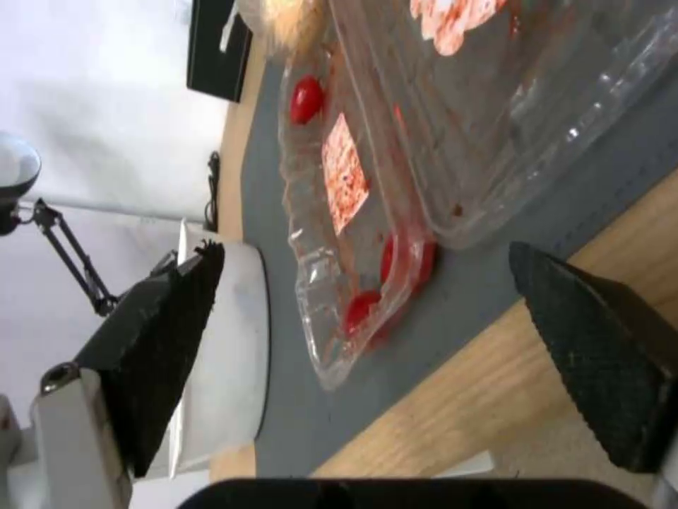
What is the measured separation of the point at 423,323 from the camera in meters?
0.174

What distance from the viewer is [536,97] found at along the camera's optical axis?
122 millimetres

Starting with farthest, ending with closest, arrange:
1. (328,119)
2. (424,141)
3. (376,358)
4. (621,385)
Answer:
(328,119) → (376,358) → (424,141) → (621,385)

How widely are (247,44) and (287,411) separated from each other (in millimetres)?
479

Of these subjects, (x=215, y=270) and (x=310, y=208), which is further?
(x=310, y=208)

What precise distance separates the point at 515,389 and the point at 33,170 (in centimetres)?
82.5

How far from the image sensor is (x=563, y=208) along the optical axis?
11.5cm

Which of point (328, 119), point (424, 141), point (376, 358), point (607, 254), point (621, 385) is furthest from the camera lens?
point (328, 119)

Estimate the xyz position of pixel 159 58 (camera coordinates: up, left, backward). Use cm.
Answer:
(30.0, 37.7, -70.8)

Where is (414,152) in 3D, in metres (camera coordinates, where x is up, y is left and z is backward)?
(0.035, -0.035, -0.163)

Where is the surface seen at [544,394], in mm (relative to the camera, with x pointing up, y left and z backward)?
(-38, -71, -119)

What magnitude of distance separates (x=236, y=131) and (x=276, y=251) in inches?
14.13

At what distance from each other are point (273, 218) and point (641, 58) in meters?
0.346

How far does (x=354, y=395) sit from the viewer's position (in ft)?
0.744

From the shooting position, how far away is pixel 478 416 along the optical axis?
0.143 metres

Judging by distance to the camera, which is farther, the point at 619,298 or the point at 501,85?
the point at 501,85

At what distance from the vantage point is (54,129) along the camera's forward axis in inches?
29.66

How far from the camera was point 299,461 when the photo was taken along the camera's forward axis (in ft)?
0.999

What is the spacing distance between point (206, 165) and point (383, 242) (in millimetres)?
830

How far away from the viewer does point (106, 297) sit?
2.803ft

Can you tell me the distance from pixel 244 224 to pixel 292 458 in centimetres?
30.8

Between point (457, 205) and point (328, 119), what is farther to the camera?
point (328, 119)

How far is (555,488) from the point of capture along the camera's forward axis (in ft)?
0.163
